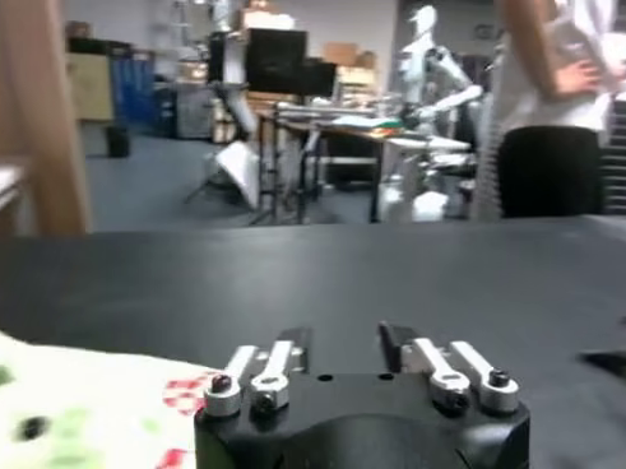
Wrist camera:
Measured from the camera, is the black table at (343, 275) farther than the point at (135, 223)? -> No
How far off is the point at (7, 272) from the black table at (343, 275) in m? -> About 0.400 m
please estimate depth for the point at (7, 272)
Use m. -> About 0.502 m
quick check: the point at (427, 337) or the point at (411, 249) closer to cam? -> The point at (427, 337)
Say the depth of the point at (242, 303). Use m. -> About 0.464 m
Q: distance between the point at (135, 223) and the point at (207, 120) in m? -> About 3.413 m
